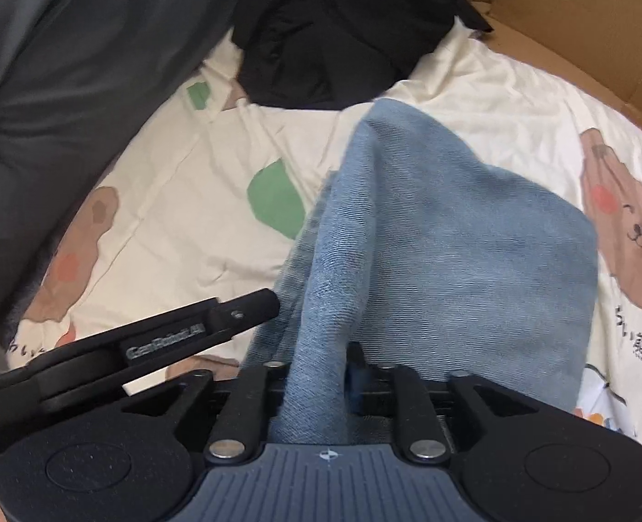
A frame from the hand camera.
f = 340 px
Estimate depth: pixel <195, 49>. Answer in millimeters. No need to be exact.
Its depth is about 367 mm.
Of pixel <176, 244> and pixel <214, 53>, is the latter farther from the camera?
yes
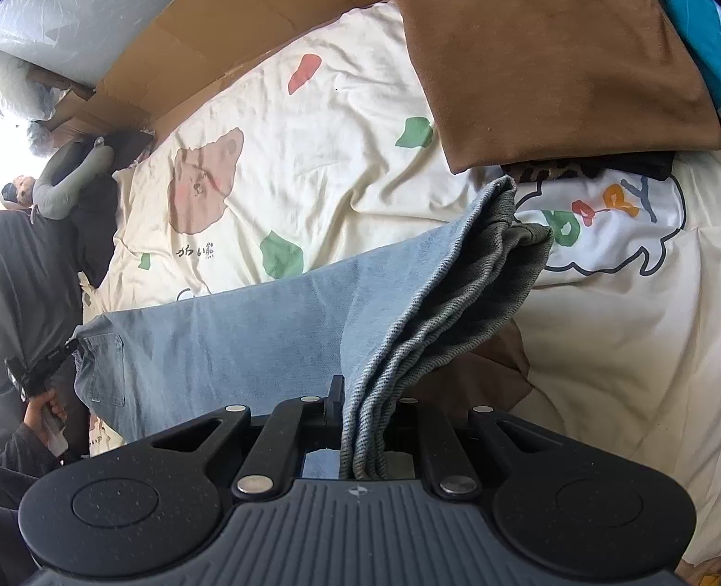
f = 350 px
Estimate depth: pixel <100, 152>. Answer in millimeters. No need to be exact.
Its depth is about 674 mm.
Of pixel <412, 225> and pixel <90, 175>, is the latter farther from the camera?
yes
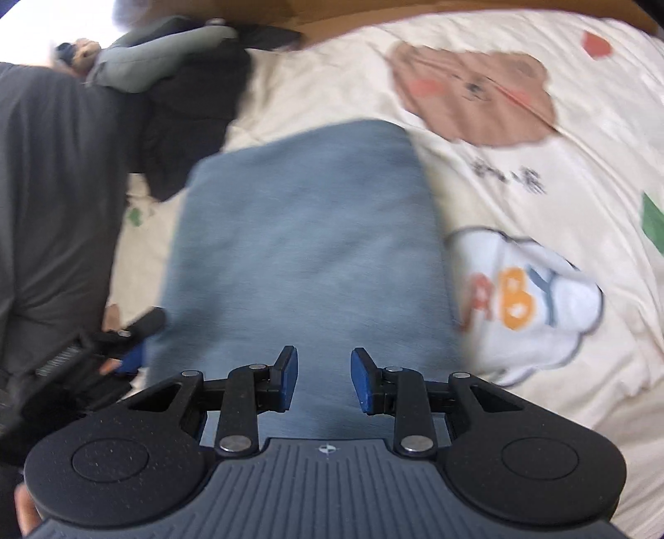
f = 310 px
Estimate depth: pixel <184, 417>. Answer in millimeters. No need to be exact.
Its depth is about 64 mm.
Of pixel <243, 256> and pixel <369, 71>, is the latter farther from the camera?
yes
